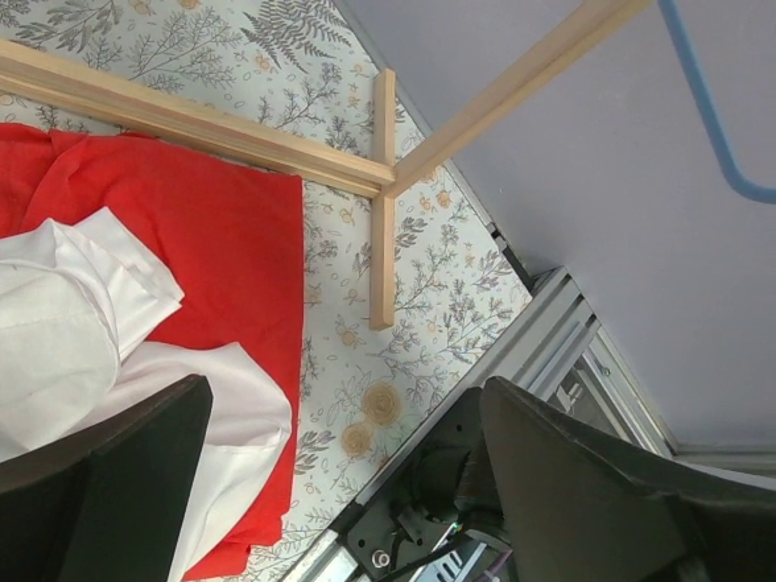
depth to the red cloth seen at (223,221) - 40.1 cm
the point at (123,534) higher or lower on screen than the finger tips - lower
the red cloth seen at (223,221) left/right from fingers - left: 10.0 cm
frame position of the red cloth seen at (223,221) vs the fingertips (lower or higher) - higher
